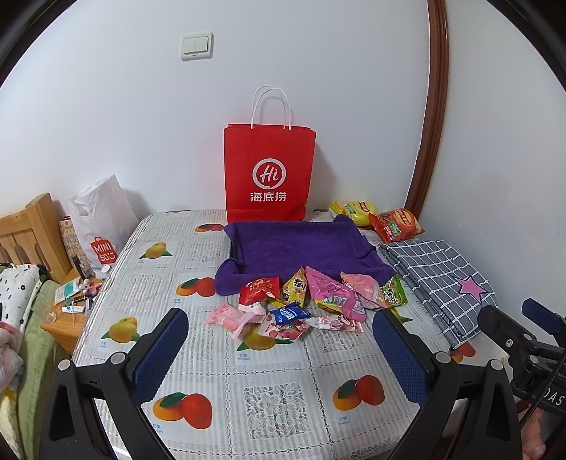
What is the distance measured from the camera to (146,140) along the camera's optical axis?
54.4 cm

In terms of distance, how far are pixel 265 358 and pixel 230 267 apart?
0.185 metres

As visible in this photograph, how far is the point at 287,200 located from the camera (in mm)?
605

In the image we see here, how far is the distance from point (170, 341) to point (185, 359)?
9.86 inches

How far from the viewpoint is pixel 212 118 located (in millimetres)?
557

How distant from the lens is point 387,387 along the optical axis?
0.245 meters

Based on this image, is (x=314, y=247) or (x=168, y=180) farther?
(x=168, y=180)

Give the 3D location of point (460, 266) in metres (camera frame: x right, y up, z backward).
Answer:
(0.511, -0.094, -0.486)

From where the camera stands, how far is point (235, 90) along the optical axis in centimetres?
52.5

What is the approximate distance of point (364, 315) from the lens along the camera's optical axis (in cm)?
35.0

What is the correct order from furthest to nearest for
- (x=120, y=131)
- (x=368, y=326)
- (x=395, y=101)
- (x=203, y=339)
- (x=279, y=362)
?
(x=395, y=101) → (x=120, y=131) → (x=368, y=326) → (x=203, y=339) → (x=279, y=362)

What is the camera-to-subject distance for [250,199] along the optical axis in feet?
1.927

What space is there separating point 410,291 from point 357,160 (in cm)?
46.0

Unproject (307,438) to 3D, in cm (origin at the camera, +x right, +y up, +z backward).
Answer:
(3.1, -25.3, -18.3)

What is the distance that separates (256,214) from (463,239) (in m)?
0.678

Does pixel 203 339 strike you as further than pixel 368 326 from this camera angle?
No

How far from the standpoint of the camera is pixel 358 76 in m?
0.543

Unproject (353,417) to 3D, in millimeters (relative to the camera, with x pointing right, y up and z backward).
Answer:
(95, -244, -206)

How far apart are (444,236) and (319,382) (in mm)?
697

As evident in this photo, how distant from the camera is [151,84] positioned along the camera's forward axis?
1.500ft

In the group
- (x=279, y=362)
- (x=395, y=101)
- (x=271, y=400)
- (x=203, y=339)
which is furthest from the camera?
(x=395, y=101)

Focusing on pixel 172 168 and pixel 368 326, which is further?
pixel 172 168

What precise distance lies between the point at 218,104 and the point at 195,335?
0.571 meters
